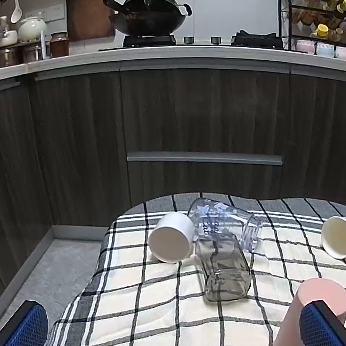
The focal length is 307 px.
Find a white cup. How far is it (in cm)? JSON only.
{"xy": [171, 237], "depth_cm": 48.2}
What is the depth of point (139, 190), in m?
1.244
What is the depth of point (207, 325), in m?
0.387
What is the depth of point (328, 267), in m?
0.477
